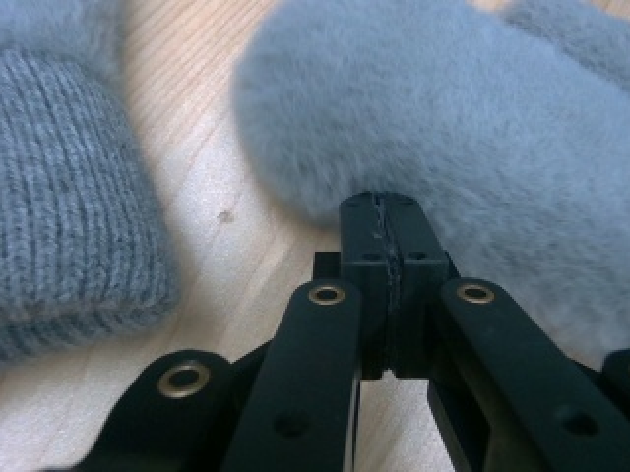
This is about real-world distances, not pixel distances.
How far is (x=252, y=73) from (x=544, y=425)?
0.114m

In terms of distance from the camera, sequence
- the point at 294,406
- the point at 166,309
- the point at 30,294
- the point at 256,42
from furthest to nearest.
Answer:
the point at 256,42 → the point at 166,309 → the point at 30,294 → the point at 294,406

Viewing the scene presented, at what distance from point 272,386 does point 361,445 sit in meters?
0.054

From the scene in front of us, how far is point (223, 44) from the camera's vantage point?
0.140 metres

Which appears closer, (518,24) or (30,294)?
(30,294)

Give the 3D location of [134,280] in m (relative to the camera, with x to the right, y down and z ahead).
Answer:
(-0.039, 0.010, 0.096)

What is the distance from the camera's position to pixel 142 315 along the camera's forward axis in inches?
4.07

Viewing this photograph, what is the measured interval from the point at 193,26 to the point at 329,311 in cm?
11.6

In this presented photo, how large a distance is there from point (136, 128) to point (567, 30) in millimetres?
160

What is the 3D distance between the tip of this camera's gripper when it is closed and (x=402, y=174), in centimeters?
1.9

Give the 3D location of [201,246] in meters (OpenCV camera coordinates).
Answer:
(-0.030, 0.003, 0.115)

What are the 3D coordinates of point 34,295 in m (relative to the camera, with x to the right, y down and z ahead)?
(-0.054, 0.012, 0.086)

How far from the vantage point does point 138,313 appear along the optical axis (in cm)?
10.2

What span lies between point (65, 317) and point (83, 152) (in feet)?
0.121

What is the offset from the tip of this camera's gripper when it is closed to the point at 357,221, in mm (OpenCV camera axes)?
(-9, -5, -16)

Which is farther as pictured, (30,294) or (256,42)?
(256,42)

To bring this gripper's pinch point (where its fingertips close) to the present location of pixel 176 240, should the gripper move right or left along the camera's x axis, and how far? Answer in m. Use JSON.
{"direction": "left", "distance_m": 0.055}

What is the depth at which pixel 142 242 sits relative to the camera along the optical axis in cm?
9.9

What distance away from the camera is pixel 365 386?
103mm

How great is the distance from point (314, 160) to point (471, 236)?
4.5 centimetres

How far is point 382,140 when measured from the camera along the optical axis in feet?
0.374

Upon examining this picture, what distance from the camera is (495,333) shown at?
6.1cm

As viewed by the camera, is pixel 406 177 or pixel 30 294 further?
pixel 406 177

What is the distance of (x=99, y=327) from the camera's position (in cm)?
10.2

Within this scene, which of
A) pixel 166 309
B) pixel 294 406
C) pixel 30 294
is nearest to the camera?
pixel 294 406

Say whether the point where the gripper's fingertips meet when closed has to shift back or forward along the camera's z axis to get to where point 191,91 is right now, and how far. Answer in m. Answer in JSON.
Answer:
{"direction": "forward", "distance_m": 0.022}

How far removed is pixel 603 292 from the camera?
10.1 cm
